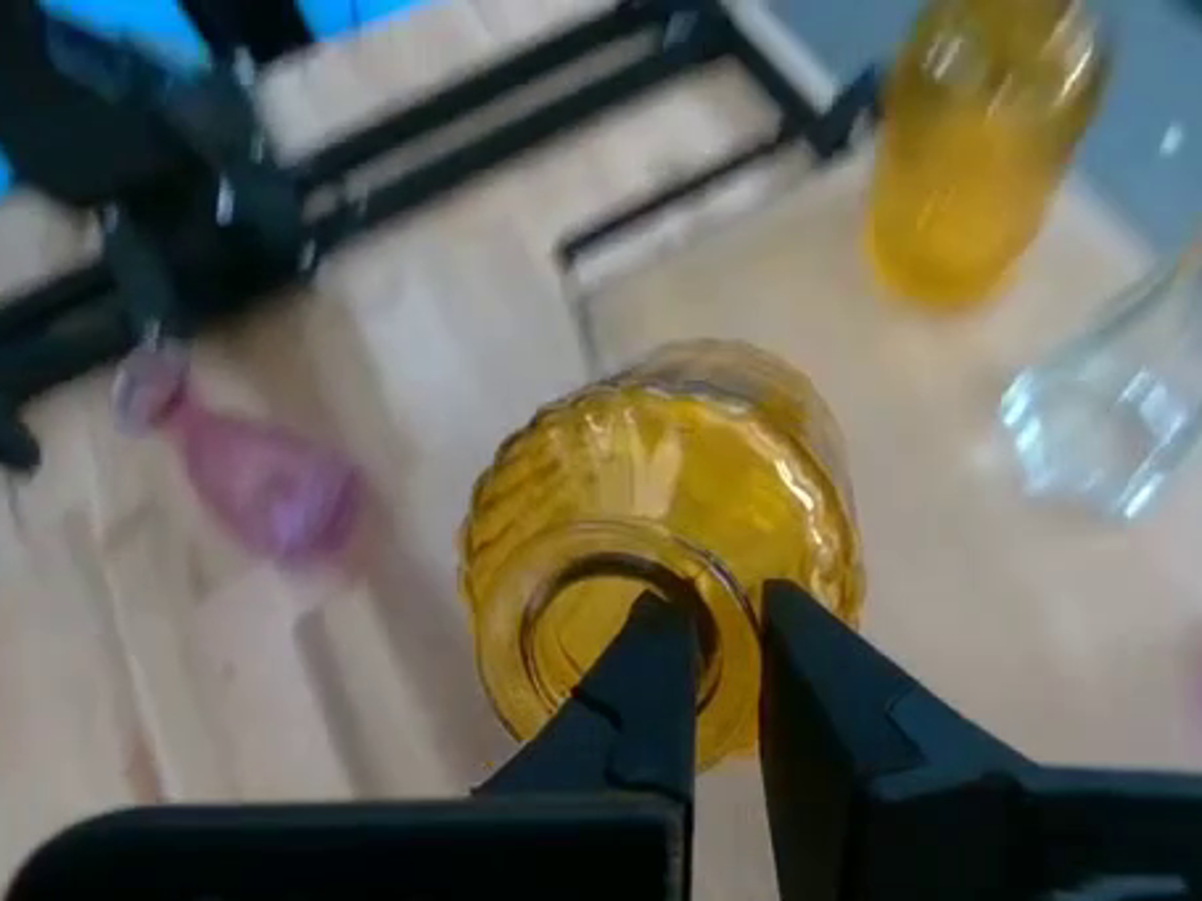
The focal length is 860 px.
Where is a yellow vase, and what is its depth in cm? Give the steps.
Location: (669, 474)
Edge pixels: (465, 598), (854, 524)
Apparent span = √((854 - 465)² + (598 - 524)²) = 396 px
Physical span ≈ 5.5 cm
Depth = focal length × physical span / apparent span = 860 × 5.5 / 396 = 11.9 cm
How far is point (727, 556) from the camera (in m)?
0.111
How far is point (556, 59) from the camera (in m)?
0.587
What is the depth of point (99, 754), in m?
0.445
